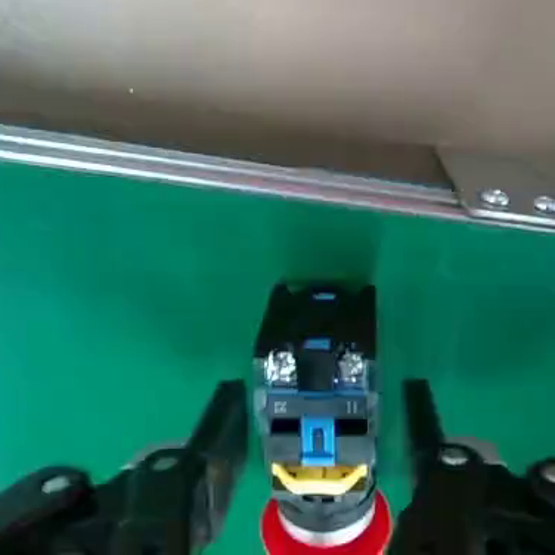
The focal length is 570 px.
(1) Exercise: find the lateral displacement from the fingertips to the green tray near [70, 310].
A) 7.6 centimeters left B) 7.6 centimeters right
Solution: A)
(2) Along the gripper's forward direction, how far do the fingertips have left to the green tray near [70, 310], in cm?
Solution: 1.4 centimeters
